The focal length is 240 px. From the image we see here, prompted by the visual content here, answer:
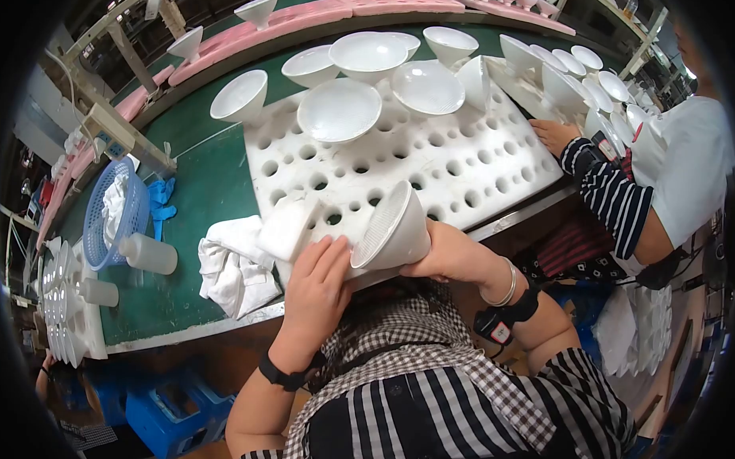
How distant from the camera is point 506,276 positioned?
9.89 inches

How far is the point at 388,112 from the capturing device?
0.41 m

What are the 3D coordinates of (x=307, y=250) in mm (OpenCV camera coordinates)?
(-82, 29, 325)

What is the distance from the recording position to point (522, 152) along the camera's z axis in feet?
1.25

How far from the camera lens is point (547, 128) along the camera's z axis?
0.35 m

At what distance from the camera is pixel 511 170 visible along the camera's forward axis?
0.37 metres

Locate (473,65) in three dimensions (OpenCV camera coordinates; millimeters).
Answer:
(184, -286, 325)

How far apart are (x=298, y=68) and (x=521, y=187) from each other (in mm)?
453

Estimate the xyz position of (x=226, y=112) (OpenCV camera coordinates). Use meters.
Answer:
(-0.237, -0.196, 0.325)

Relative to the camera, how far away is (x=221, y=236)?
334 mm

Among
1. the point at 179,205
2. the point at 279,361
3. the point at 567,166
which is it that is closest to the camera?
the point at 279,361

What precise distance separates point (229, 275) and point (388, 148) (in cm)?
32.9

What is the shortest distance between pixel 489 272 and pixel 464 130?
10.82 inches

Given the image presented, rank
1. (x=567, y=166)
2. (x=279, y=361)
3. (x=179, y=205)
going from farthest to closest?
(x=179, y=205) > (x=567, y=166) > (x=279, y=361)

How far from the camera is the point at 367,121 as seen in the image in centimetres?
29.8

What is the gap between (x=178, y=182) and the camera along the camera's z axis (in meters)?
0.41

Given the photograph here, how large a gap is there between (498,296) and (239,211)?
16.77 inches

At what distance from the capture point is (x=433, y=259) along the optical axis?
0.881ft

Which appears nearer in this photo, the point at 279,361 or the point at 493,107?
the point at 279,361

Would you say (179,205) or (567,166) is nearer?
(567,166)

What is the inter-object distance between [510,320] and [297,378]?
0.988 ft

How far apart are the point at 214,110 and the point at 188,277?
1.006 feet

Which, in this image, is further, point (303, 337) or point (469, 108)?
point (469, 108)
